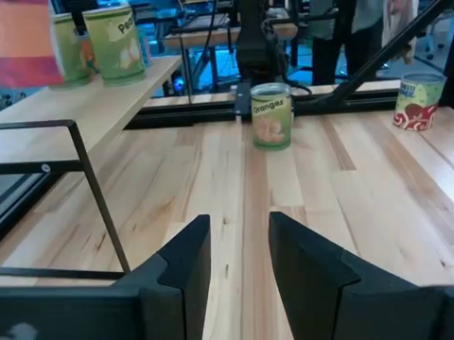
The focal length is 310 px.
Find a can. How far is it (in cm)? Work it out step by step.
Position in the image: (270, 93)
Edges: (270, 83), (273, 149)
Size in the image = √((273 - 270)² + (149 - 83)²) = 66 px
Real size ≈ 10.9 cm
Depth = focal length × real size / size in the image = 310 × 10.9 / 66 = 51.2 cm
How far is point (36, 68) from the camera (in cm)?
30.6
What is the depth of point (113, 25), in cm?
40.5
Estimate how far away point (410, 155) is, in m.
0.470
